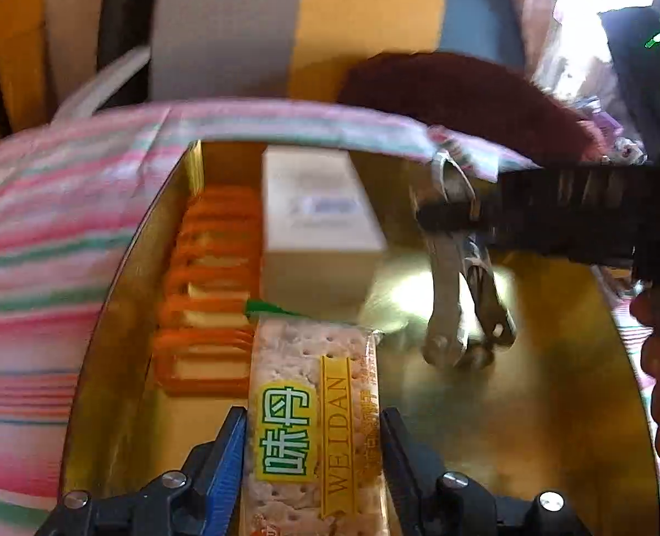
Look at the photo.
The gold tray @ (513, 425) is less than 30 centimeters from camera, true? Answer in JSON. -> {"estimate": true}
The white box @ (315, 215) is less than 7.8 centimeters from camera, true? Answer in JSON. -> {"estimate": false}
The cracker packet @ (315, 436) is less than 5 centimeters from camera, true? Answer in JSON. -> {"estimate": false}
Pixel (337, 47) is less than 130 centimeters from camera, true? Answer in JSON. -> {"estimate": true}
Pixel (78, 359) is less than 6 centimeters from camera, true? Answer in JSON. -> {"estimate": false}
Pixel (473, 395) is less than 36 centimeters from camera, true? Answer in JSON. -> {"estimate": true}
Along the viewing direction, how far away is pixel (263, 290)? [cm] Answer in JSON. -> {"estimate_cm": 14.4}
